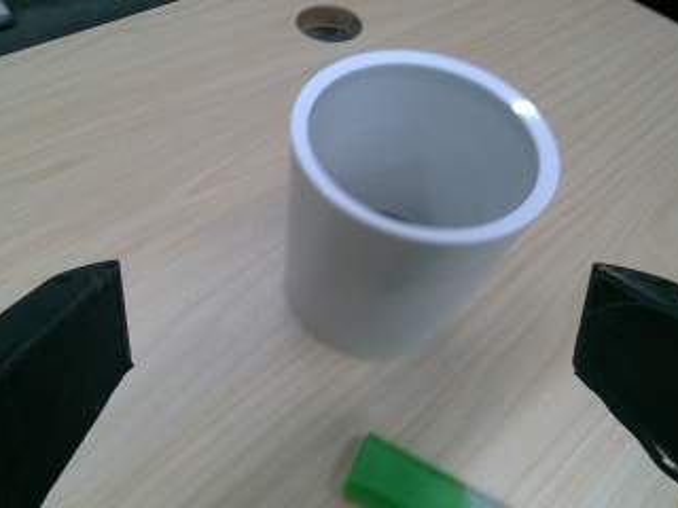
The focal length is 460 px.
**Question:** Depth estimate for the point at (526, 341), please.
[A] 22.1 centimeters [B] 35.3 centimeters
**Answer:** A

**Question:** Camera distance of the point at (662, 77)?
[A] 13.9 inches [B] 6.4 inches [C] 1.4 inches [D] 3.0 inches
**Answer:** A

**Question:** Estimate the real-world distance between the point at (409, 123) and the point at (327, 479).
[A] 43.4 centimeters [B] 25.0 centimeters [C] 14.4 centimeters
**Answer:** C

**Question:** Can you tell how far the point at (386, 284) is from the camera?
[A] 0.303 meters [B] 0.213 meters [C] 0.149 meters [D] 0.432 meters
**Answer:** C

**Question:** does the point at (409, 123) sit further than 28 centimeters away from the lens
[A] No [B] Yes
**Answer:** A

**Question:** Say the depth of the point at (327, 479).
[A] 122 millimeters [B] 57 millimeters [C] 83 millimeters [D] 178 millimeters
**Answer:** D

